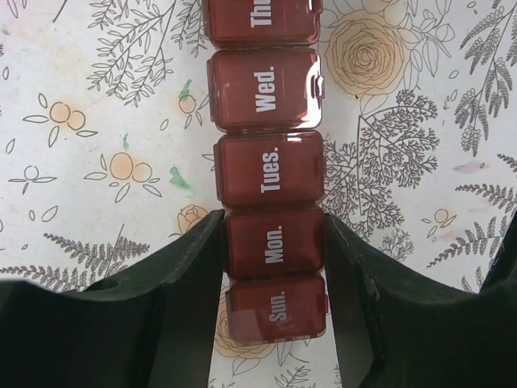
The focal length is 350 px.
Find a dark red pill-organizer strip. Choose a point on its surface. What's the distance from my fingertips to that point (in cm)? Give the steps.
Where the fingertips would meet: at (275, 221), depth ≈ 14.9 cm
Dark red pill-organizer strip: at (262, 5), depth ≈ 11.8 cm
Ahead = object depth - fingertip depth = 11.8 - 14.9 = -3.1 cm
Right of the fingertips ≈ -0.4 cm
Down from the fingertips ≈ -7.6 cm
Total distance = √(ahead² + right² + down²) = √((-3.1)² + (-0.4)² + (-7.6)²) = 8.2 cm
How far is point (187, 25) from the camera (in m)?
0.160
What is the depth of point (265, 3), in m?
0.117
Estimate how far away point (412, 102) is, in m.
0.173
